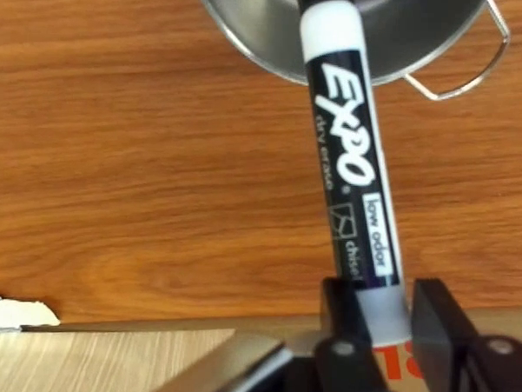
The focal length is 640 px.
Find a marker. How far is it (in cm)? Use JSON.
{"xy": [333, 39], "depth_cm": 17.1}
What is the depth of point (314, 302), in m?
0.368
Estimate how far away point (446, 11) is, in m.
0.218
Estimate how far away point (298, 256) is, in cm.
35.1
